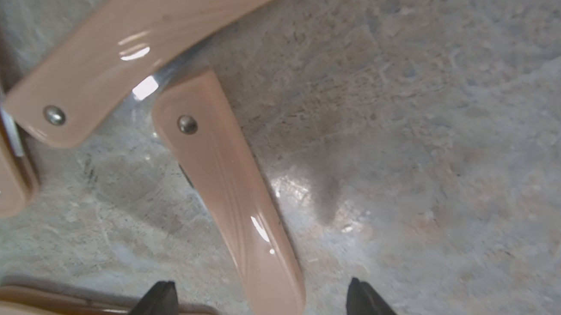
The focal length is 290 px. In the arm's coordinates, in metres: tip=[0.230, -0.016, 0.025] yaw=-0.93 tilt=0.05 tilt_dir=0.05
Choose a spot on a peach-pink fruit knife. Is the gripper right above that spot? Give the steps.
Peach-pink fruit knife: pixel (233, 197)
Going straight down, the gripper lands at: (263, 266)
Gap right in the picture ≈ -0.010 m
Gap up in the picture ≈ 0.026 m
Picture right, in the arm's axes = (cos(yaw), sin(yaw)) = (cos(-0.93), sin(-0.93)) = (0.598, -0.802)
Picture up, in the arm's axes = (-sin(yaw), cos(yaw)) = (0.802, 0.598)
Move = gap right * picture right + gap up * picture up = -0.010 * (0.598, -0.802) + 0.026 * (0.802, 0.598) = (0.015, 0.024) m
Target = tip + move = (0.230, -0.016) + (0.015, 0.024) = (0.245, 0.008) m
Distance to move = sqrt(0.015^2 + 0.024^2) = 0.028 m
Lined up (within 0.02 m)? 0.028 >= 0.02, so no
